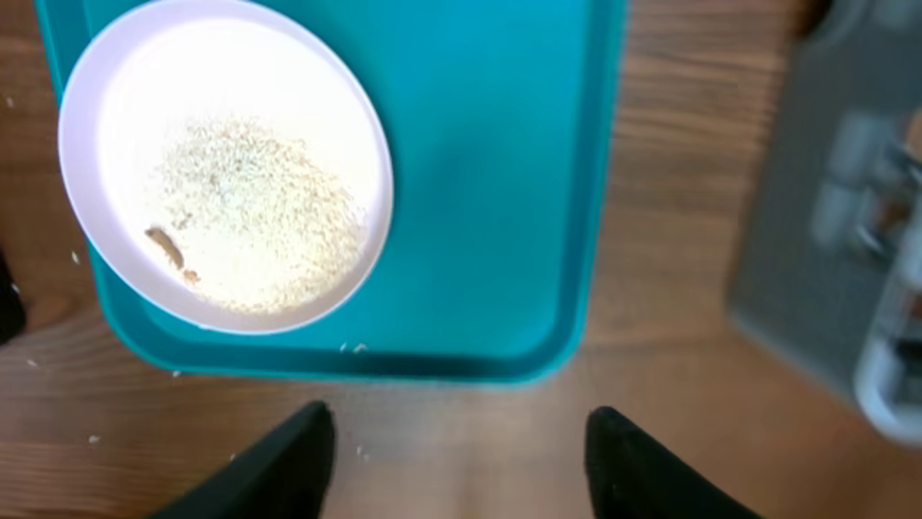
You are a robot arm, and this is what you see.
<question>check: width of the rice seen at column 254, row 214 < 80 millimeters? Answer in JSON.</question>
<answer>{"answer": false}</answer>
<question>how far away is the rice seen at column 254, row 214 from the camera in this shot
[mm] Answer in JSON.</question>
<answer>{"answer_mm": 281}</answer>
